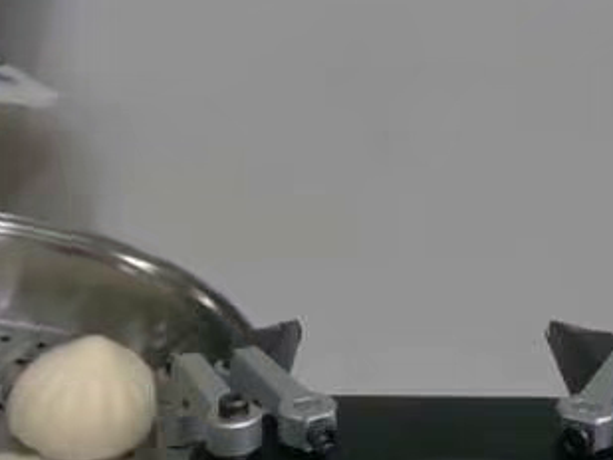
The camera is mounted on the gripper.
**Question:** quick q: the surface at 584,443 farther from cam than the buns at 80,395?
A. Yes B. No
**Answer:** B. No

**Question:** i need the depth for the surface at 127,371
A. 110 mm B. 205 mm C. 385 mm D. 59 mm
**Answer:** C. 385 mm

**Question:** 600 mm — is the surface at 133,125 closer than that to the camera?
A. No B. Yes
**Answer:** A. No

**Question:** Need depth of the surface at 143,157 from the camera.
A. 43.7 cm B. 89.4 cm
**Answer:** B. 89.4 cm

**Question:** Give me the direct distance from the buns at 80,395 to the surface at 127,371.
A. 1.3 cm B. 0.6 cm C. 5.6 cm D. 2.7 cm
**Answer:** D. 2.7 cm

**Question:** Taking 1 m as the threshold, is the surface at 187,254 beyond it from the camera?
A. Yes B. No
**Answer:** B. No

